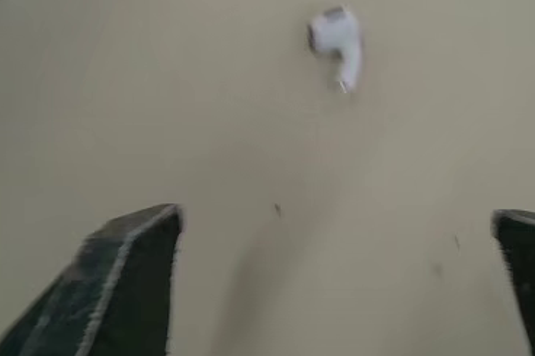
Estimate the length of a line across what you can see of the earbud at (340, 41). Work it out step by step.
Actual size ≈ 2.1 cm
Endpoints: (321, 15), (360, 69)
Size in pixels = sqrt((360 - 321)^2 + (69 - 15)^2) = 67 px
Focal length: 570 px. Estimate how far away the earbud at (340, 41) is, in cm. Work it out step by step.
Depth = focal length * actual size / size in pixels = 570 * 2.1 / 67 = 17.9 cm
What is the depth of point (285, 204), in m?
0.146
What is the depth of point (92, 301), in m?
0.066
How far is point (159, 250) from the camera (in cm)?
8.9
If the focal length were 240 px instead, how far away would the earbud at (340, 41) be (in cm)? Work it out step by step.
Depth = focal length * actual size / size in pixels = 240 * 2.1 / 67 = 7.5 cm
